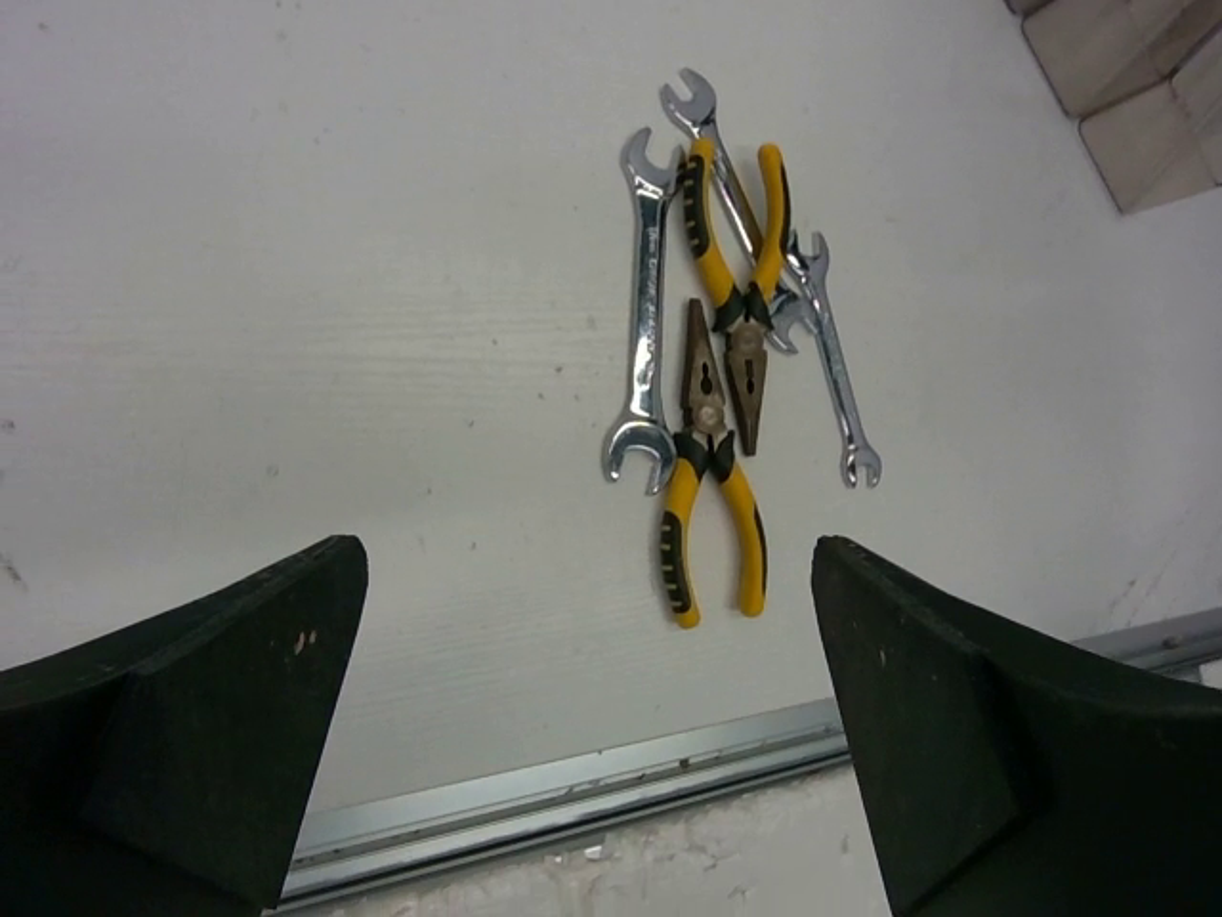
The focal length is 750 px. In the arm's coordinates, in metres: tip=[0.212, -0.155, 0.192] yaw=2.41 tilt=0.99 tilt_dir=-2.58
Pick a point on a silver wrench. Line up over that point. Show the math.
Silver wrench: at (642, 430)
Spot straight below the gripper: (433, 529)
Gap right in the picture ≈ 0.102 m
Gap up in the picture ≈ 0.047 m
Picture right, in the arm's axes = (cos(yaw), sin(yaw)) = (cos(2.41), sin(2.41)) = (-0.744, 0.668)
Picture up, in the arm's axes = (-sin(yaw), cos(yaw)) = (-0.668, -0.744)
Move = gap right · picture right + gap up · picture up = 0.102 · (-0.744, 0.668) + 0.047 · (-0.668, -0.744) = (-0.107, 0.033) m
New position = tip + move = (0.212, -0.155) + (-0.107, 0.033) = (0.105, -0.122) m
Length of the move = √((-0.107)² + 0.033²) = 0.112 m
Lined up to begin with (within 0.02 m)? 0.112 ≥ 0.02, so no
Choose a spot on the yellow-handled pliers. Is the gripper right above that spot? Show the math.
Yellow-handled pliers: at (701, 444)
Spot straight below the gripper: (433, 529)
Gap right in the picture ≈ 0.131 m
Gap up in the picture ≈ 0.041 m
Picture right, in the arm's axes = (cos(yaw), sin(yaw)) = (cos(2.41), sin(2.41)) = (-0.744, 0.668)
Picture up, in the arm's axes = (-sin(yaw), cos(yaw)) = (-0.668, -0.744)
Move = gap right · picture right + gap up · picture up = 0.131 · (-0.744, 0.668) + 0.041 · (-0.668, -0.744) = (-0.125, 0.057) m
New position = tip + move = (0.212, -0.155) + (-0.125, 0.057) = (0.087, -0.098) m
Length of the move = √((-0.125)² + 0.057²) = 0.137 m
Lined up (within 0.02 m)? 0.137 ≥ 0.02, so no
